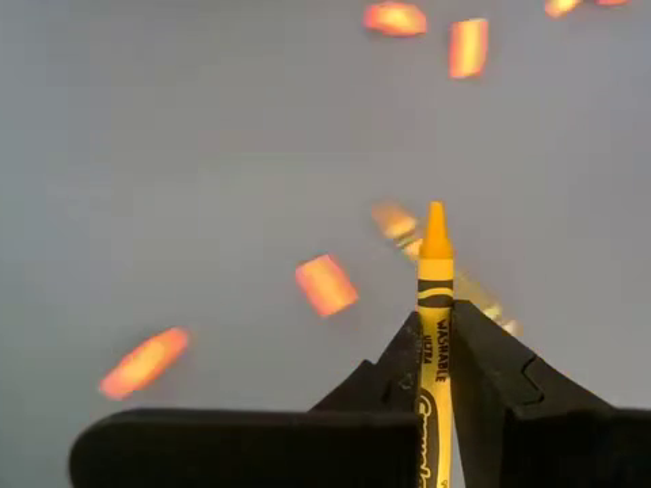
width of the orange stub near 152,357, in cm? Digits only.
1.4
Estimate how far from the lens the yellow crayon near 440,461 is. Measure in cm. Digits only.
9.3
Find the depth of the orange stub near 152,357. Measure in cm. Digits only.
17.5
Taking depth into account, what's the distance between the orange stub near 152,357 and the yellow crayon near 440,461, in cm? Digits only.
13.2
